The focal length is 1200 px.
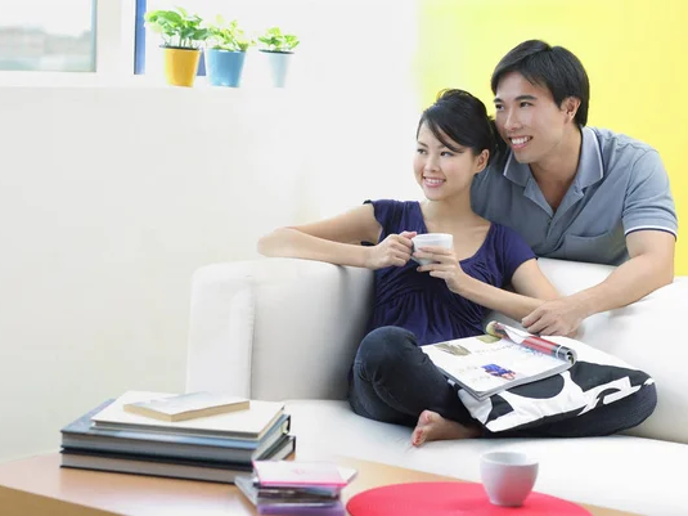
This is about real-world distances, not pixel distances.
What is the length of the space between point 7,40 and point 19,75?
11 cm

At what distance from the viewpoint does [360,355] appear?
229cm

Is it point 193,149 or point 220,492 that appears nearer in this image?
point 220,492

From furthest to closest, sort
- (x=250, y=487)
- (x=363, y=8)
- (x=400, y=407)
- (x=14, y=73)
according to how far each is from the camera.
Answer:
(x=363, y=8) > (x=14, y=73) > (x=400, y=407) > (x=250, y=487)

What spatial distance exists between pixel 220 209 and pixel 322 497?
7.13 feet

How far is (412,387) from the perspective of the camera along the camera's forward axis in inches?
88.5

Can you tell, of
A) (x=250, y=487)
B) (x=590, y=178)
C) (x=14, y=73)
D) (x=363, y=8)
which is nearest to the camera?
(x=250, y=487)

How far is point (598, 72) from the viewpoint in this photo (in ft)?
12.5

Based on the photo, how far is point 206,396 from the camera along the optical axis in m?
1.85

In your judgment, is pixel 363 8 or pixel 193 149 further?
pixel 363 8

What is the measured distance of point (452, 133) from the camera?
272 cm

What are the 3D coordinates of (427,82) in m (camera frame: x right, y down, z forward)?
(0.30, -0.62, 4.23)

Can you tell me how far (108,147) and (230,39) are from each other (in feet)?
2.45

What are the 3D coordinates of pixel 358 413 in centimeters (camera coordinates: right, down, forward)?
(3, 31, 242)

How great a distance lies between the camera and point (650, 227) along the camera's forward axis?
2.70 meters

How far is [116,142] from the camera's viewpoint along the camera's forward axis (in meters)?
3.24

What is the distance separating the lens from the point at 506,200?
290 cm

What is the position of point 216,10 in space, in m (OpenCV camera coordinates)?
(-0.45, -0.86, 4.18)

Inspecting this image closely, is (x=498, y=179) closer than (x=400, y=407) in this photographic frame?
No

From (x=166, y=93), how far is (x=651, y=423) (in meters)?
1.69

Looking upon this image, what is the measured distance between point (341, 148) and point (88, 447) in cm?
269

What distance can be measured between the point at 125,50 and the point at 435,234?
5.71ft

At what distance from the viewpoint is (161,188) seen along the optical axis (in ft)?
11.2
